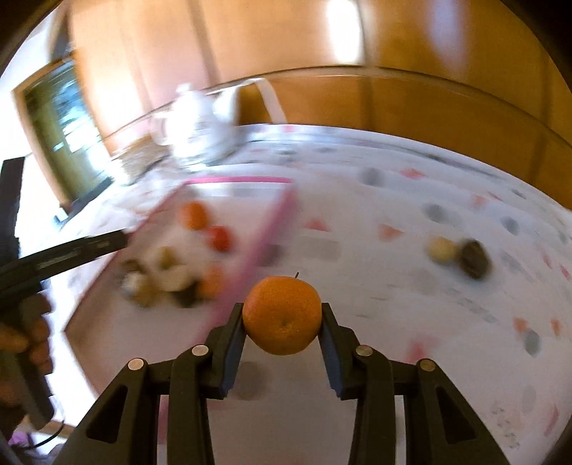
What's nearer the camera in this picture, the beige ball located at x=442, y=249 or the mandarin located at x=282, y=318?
That's the mandarin.
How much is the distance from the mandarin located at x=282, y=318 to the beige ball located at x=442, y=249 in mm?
177 mm
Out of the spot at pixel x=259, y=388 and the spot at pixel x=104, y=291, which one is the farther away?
It's the spot at pixel x=104, y=291.
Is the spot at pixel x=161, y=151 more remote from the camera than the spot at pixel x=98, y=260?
Yes
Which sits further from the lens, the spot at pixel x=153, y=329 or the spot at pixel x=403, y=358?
My answer is the spot at pixel x=153, y=329.
